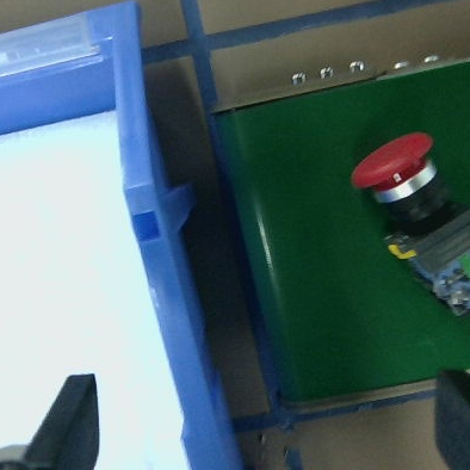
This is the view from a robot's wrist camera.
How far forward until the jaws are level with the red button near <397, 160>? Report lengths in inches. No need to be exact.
~4 in

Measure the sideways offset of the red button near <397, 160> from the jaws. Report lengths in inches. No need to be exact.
3 in right

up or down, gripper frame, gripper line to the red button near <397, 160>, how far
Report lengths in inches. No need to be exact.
2 in up

